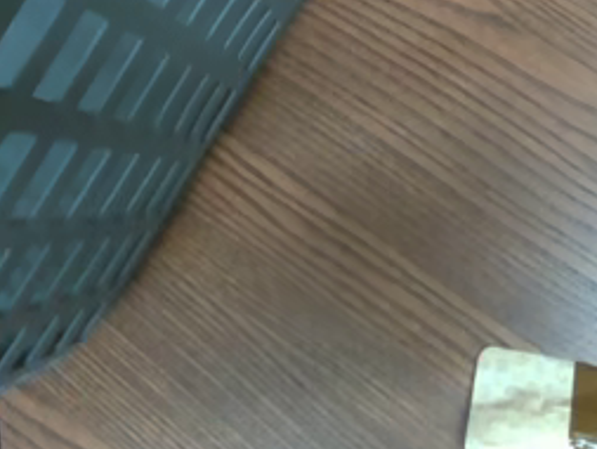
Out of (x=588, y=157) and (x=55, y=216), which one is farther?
(x=588, y=157)

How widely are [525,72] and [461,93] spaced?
0.106ft

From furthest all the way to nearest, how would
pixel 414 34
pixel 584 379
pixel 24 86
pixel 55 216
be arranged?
1. pixel 414 34
2. pixel 584 379
3. pixel 55 216
4. pixel 24 86

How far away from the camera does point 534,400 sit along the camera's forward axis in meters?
0.343

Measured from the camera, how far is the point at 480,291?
0.359m

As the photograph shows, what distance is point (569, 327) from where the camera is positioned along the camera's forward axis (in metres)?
0.349

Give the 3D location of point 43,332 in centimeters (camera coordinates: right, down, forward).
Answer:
(-9.4, 4.0, 30.6)

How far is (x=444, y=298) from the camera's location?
1.192ft

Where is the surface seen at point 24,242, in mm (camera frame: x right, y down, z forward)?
(-81, 5, 242)

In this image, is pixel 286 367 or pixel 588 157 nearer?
pixel 588 157

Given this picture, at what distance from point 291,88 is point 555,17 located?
0.134 m

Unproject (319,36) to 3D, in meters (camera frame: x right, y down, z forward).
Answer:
(0.011, -0.094, 0.381)

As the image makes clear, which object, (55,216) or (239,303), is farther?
(239,303)

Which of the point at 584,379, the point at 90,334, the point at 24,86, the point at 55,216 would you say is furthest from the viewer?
the point at 90,334

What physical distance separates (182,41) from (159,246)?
16.3cm

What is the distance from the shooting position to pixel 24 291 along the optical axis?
26.7cm

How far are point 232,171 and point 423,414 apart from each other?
5.92 inches

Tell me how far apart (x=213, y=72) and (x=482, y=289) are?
0.529ft

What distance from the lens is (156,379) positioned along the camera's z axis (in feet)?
1.311

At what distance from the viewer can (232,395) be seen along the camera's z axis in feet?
1.277

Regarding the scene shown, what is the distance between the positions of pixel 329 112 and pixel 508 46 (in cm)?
9.4

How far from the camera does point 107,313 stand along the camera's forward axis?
403 millimetres

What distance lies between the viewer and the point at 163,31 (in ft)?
0.782
